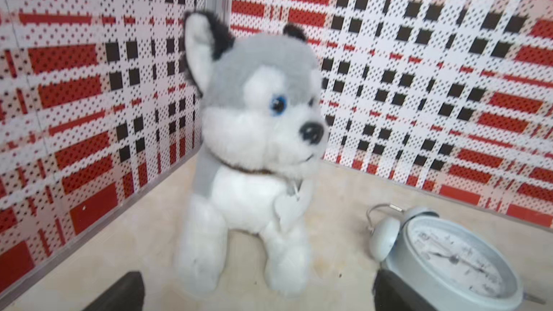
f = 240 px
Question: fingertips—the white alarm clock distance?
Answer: 0.266 m

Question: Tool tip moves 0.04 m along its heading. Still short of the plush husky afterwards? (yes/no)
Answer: yes

